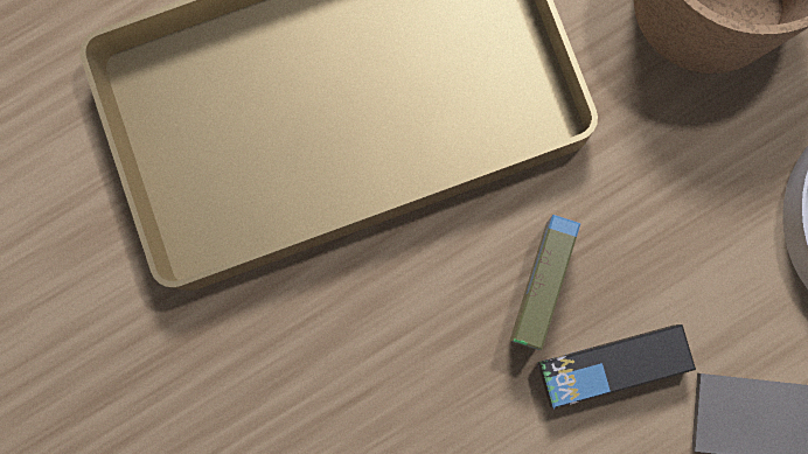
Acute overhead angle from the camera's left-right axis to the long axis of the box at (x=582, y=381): 15°
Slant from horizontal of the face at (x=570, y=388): 0°
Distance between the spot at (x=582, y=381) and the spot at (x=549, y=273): 45 mm
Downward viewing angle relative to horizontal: 84°
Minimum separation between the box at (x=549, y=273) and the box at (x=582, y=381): 5 mm
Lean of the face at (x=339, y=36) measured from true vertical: 90°
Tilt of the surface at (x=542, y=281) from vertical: 90°
